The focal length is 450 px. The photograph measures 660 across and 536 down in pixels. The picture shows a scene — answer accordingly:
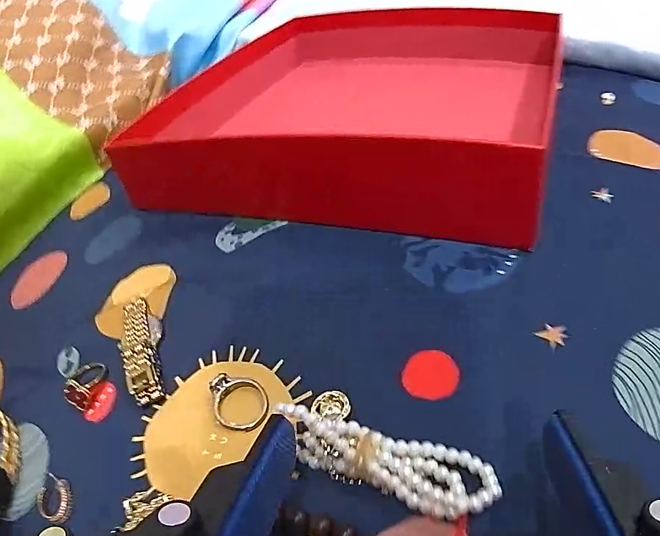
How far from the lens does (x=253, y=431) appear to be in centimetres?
14.7

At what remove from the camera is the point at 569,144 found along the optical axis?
0.744ft

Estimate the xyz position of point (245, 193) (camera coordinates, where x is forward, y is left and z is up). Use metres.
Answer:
(0.219, 0.042, 0.036)

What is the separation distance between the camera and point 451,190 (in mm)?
169

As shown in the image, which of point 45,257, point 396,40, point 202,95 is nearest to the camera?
point 45,257

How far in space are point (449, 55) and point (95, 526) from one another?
39.2cm

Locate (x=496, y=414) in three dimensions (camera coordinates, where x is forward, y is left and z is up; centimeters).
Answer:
(13.0, -5.1, -4.6)

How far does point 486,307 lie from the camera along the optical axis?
0.523ft

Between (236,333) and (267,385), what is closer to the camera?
(267,385)

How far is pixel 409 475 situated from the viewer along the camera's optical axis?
11.6cm

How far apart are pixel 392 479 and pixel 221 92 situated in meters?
0.303

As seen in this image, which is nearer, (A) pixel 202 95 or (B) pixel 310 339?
(B) pixel 310 339

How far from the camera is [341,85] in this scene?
343mm

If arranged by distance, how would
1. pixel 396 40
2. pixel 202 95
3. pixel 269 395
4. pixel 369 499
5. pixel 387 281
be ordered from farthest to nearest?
pixel 396 40 → pixel 202 95 → pixel 387 281 → pixel 269 395 → pixel 369 499

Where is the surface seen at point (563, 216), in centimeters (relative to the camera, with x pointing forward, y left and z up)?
(18.6, -10.3, 2.5)

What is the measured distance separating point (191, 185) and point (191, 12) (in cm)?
31.9

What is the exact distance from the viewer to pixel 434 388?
0.467 ft

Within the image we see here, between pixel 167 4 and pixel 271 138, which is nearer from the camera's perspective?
pixel 271 138

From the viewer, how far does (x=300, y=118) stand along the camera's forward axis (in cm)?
31.4

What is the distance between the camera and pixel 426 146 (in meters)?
0.160

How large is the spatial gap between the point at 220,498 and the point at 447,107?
0.896ft

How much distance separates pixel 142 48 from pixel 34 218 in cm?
22.5

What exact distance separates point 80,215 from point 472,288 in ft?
0.905
